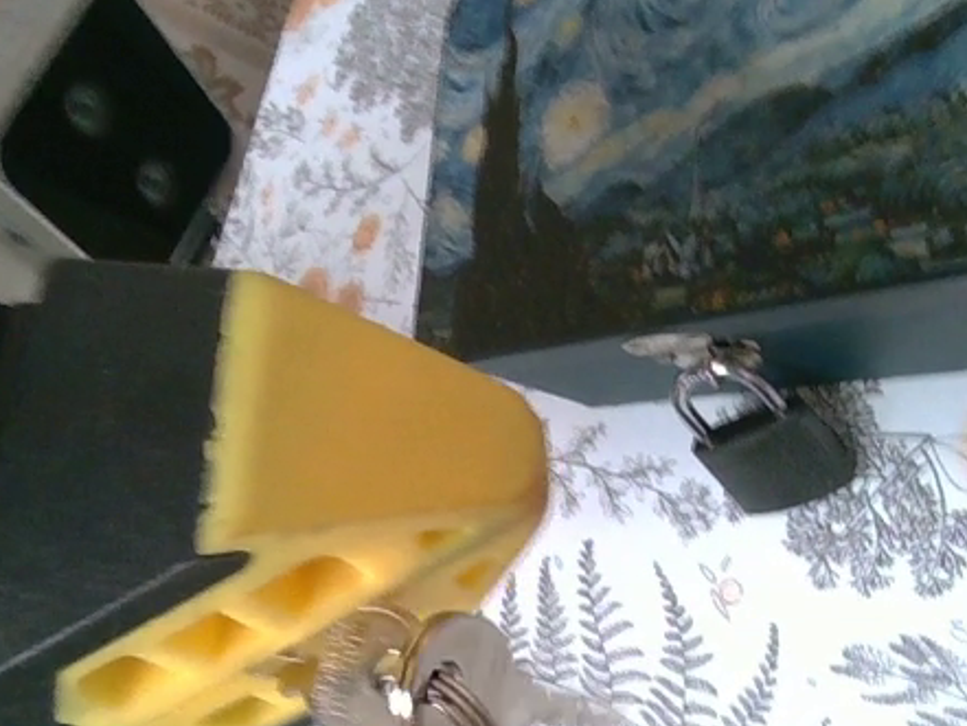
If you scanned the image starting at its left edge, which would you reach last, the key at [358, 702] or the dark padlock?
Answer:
the dark padlock
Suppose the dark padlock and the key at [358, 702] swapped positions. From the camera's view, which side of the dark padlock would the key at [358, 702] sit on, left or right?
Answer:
right
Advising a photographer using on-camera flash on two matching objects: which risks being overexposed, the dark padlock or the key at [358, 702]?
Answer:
the key
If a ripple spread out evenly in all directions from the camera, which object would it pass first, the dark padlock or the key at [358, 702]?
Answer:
the key
